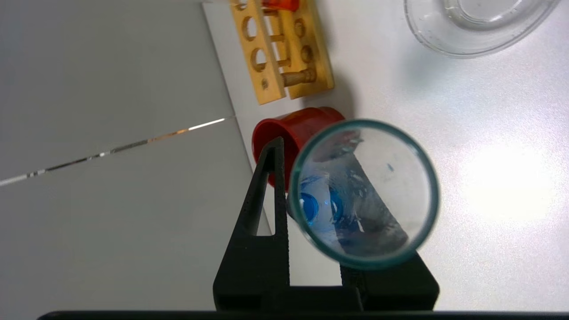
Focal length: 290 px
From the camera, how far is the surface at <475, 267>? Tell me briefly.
It's about 27.8 cm away.
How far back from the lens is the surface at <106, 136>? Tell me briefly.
That's 36.9 cm.
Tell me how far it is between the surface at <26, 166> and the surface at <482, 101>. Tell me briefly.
Approximately 46.1 cm.
